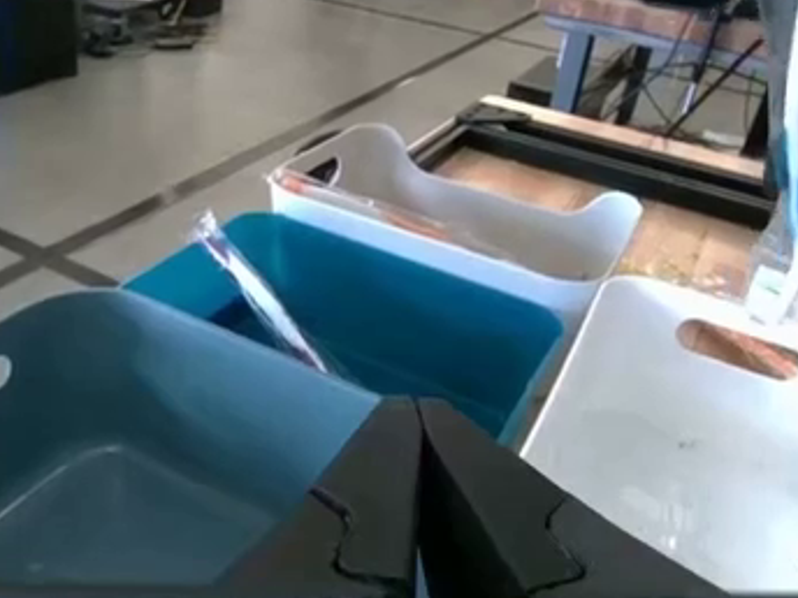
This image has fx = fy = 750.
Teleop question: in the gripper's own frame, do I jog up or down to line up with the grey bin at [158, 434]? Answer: down
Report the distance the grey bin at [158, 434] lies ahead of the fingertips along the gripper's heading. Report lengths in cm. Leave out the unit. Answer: 20.3
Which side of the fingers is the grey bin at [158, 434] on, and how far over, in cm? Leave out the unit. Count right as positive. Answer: -9.5
